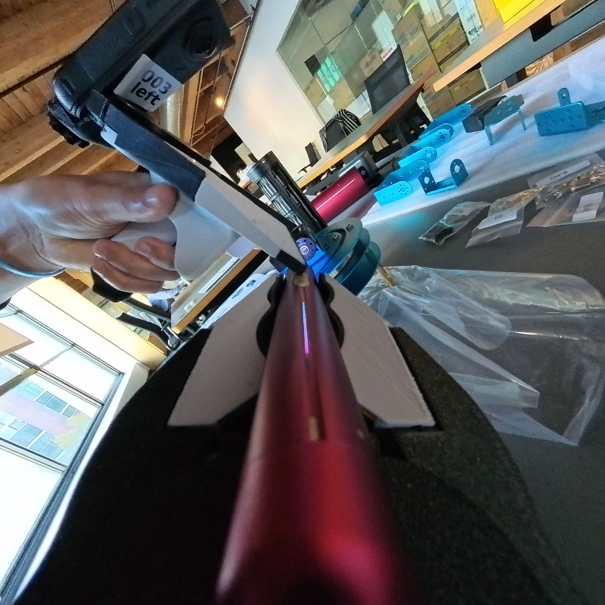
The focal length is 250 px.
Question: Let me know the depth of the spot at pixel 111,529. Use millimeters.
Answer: 43

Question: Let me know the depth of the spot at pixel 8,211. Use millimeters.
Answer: 171

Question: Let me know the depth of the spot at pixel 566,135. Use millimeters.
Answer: 230

